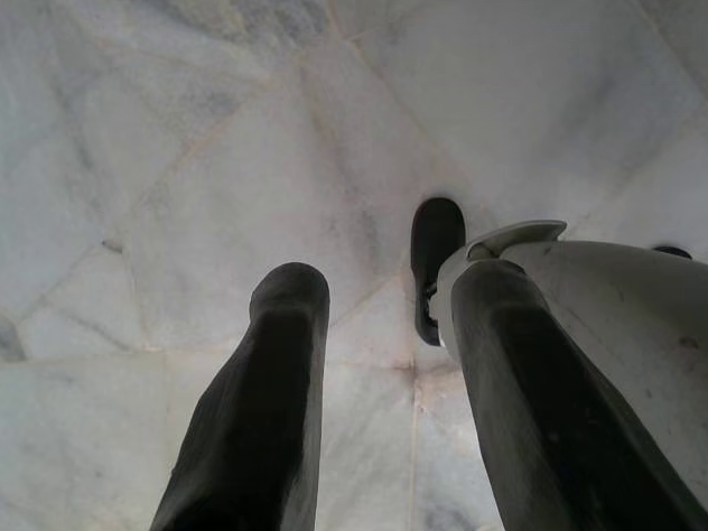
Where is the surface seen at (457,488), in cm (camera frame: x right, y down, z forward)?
(14.6, 31.4, 64.2)

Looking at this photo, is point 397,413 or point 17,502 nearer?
point 397,413

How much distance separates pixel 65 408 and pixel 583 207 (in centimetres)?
78.4

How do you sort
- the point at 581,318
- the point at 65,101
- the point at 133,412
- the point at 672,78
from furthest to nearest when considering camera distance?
1. the point at 133,412
2. the point at 65,101
3. the point at 672,78
4. the point at 581,318

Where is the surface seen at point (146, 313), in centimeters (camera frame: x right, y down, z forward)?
(-29.3, 6.7, 65.0)

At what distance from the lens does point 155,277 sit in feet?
2.10

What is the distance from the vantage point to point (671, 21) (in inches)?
21.52

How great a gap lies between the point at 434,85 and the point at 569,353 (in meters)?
0.56

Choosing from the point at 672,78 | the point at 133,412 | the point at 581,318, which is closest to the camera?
the point at 581,318

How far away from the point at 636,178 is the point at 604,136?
68 mm

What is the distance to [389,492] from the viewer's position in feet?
2.14

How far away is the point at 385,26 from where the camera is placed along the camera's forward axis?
1.851ft

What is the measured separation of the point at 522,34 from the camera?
1.821 ft

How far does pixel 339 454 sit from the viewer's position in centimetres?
65.2

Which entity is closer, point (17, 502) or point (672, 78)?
point (672, 78)

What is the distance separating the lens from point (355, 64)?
0.57m

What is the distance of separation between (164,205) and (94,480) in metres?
0.44

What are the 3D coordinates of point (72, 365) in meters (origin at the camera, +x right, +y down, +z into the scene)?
(-0.412, 0.147, 0.674)

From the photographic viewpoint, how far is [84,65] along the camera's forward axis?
23.77 inches

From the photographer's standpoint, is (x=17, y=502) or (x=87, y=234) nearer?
(x=87, y=234)

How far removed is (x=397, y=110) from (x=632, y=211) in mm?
325

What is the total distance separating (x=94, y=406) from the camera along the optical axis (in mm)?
681

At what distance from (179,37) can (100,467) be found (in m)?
0.63
